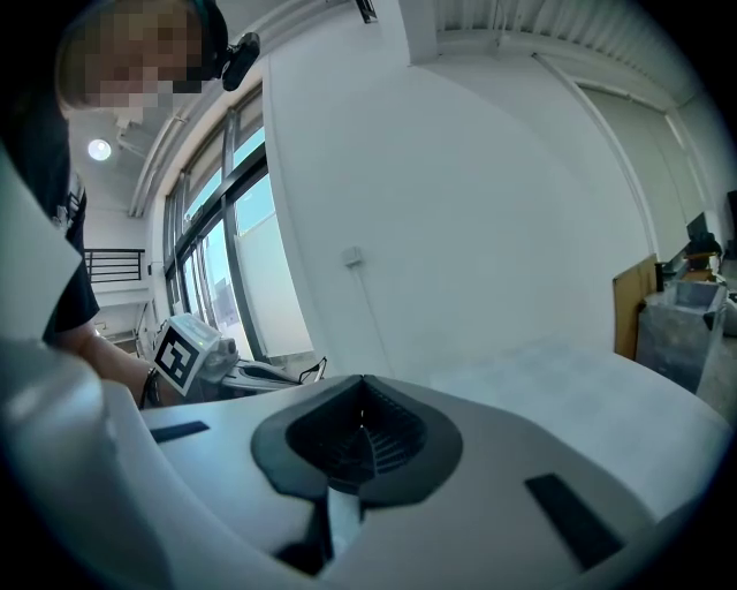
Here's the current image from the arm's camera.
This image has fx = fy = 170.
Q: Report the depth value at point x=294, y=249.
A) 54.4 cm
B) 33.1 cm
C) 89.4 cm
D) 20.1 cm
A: C) 89.4 cm
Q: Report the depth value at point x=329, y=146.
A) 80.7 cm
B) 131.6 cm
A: A) 80.7 cm
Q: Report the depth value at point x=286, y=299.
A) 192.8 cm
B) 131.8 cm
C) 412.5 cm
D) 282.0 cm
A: B) 131.8 cm
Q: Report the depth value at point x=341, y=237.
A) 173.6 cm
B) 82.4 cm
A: B) 82.4 cm
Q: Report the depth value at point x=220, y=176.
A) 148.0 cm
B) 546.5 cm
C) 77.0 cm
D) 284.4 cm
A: A) 148.0 cm
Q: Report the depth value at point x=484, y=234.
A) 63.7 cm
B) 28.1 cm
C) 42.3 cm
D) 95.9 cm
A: A) 63.7 cm
